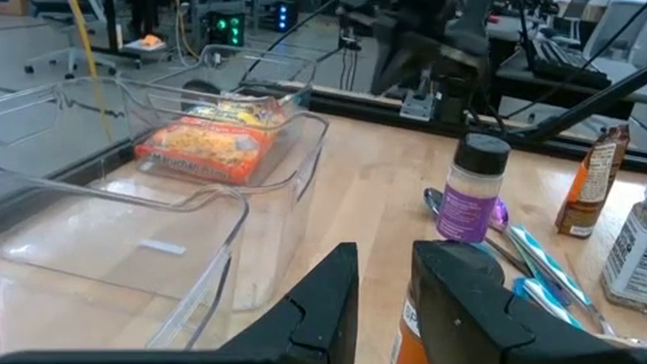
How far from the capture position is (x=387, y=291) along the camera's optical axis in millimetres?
348

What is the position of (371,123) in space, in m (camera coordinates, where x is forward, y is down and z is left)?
(0.732, -0.099, -0.083)

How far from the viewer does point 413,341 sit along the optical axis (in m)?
0.218

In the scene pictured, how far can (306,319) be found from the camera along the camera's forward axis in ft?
0.220

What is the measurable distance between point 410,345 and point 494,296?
163mm

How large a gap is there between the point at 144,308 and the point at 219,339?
6.2 cm

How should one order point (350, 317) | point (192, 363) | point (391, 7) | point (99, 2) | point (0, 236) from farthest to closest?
1. point (99, 2)
2. point (391, 7)
3. point (0, 236)
4. point (350, 317)
5. point (192, 363)

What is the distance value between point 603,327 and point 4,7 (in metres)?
6.826

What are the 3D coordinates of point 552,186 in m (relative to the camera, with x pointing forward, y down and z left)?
(0.569, 0.006, -0.309)

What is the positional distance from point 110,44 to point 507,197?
4378 millimetres

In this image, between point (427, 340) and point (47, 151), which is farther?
point (47, 151)

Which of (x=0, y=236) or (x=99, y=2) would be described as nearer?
(x=0, y=236)

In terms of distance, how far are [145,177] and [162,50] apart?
4292 millimetres

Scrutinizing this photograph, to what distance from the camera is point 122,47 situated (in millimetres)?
4154

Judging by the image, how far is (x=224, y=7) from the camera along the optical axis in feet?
15.117

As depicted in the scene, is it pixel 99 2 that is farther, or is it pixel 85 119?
pixel 99 2

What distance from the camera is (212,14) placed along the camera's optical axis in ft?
14.949

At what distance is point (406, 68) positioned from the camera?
48.4cm

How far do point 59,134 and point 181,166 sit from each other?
113mm

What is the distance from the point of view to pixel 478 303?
0.232 feet

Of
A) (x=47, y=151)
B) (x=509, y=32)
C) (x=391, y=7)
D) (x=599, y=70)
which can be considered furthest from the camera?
(x=509, y=32)

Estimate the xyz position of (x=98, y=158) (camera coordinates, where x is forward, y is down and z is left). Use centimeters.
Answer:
(47.3, -2.5, 24.0)

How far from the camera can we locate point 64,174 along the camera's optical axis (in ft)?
1.432
